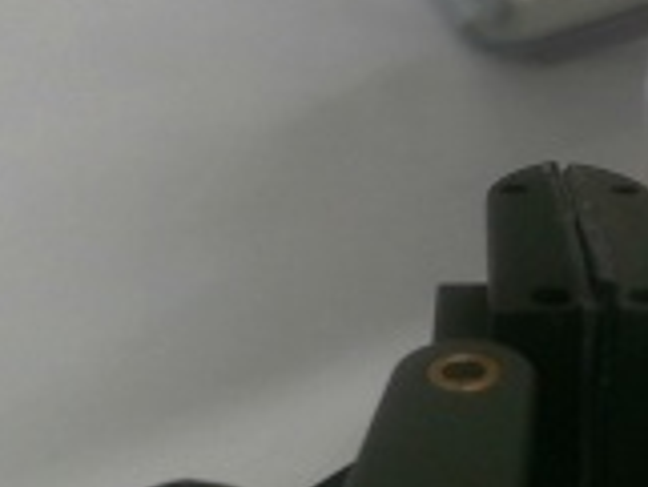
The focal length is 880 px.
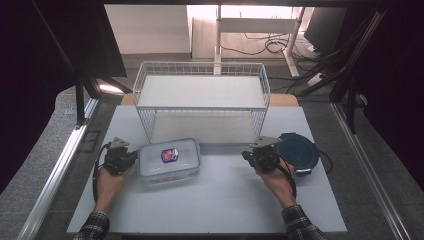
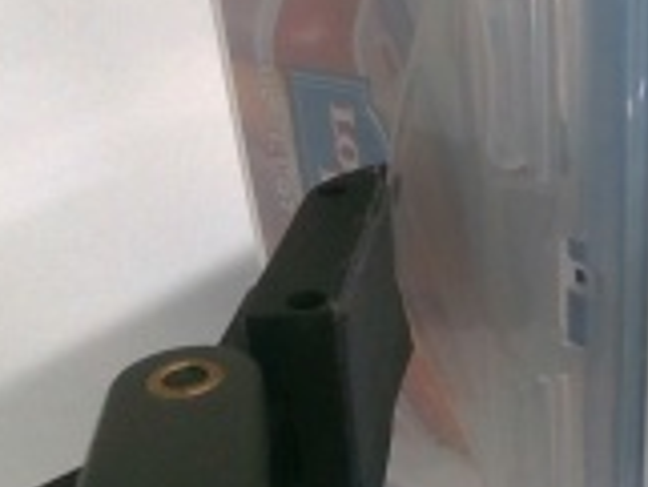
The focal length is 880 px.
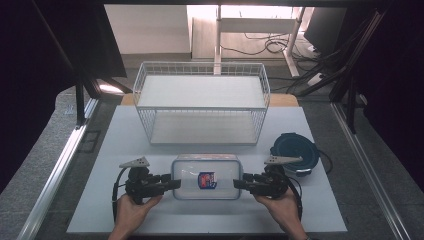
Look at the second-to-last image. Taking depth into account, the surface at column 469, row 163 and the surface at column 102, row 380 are 0.091m apart.
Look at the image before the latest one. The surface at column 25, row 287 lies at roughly 0.178m from the camera.
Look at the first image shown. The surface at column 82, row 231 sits 0.146m from the camera.
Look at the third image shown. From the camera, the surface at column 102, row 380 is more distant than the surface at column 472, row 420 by 0.037m.
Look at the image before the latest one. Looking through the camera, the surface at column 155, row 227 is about 0.196m away.
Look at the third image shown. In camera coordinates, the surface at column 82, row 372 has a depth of 0.172m.
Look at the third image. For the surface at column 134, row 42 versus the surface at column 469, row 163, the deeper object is the surface at column 134, row 42.
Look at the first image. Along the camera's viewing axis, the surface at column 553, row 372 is 0.082m out.
